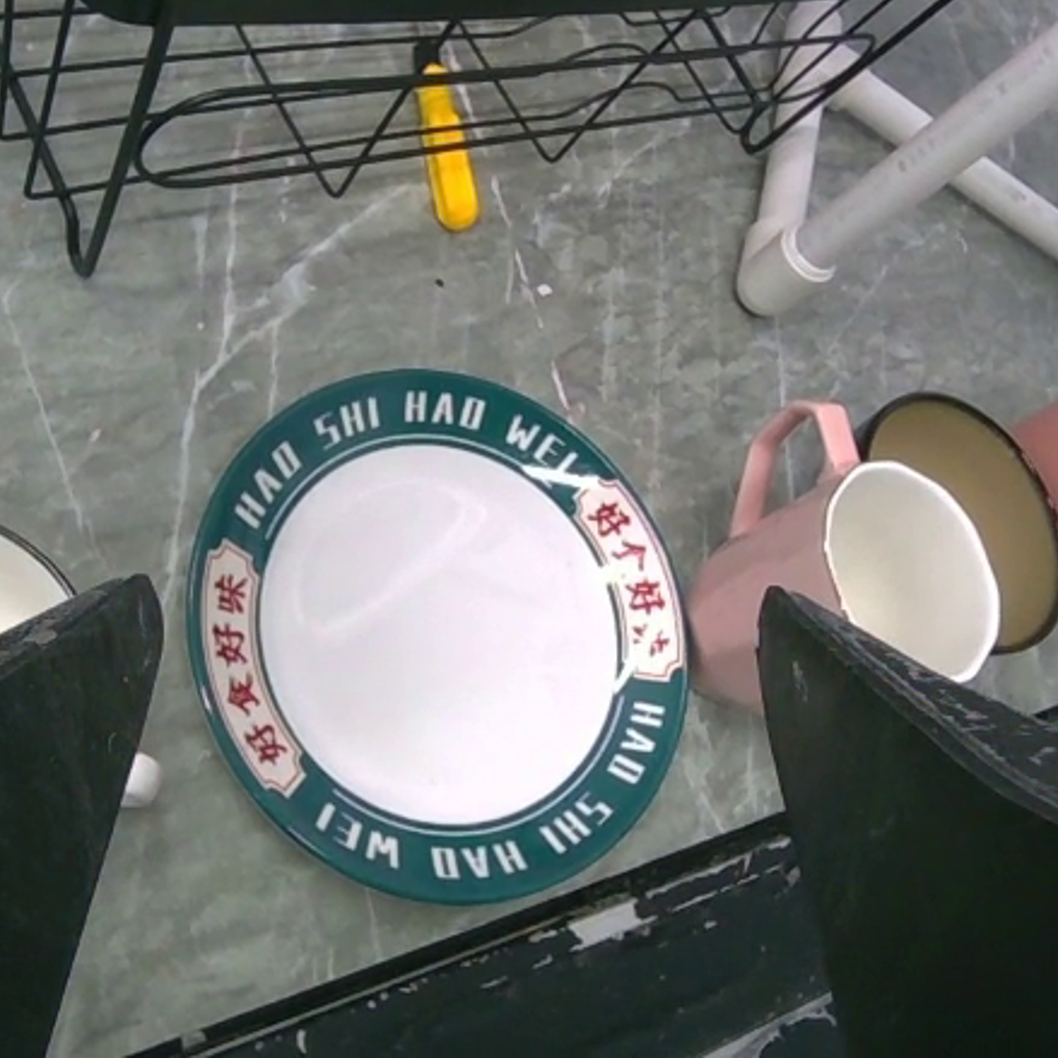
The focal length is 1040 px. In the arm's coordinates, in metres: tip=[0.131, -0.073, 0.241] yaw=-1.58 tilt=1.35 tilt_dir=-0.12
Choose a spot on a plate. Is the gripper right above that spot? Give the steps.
Plate: at (439, 622)
Where the gripper would land: (157, 809)
Gap right in the image ≈ 0.093 m
Gap up in the image ≈ 0.075 m
Image right, in the arm's axes = (cos(yaw), sin(yaw)) = (cos(-1.58), sin(-1.58)) = (-0.009, -1.000)
Image up, in the arm's axes = (-sin(yaw), cos(yaw)) = (1.000, -0.009)
Move = gap right × image right + gap up × image up = 0.093 × (-0.009, -1.000) + 0.075 × (1.000, -0.009) = (0.074, -0.094) m
Target = tip + move = (0.131, -0.073) + (0.074, -0.094) = (0.205, -0.167) m
Length of the move = √(0.074² + (-0.094)²) = 0.120 m
Lined up (within 0.02 m)? 0.120 ≥ 0.02, so no
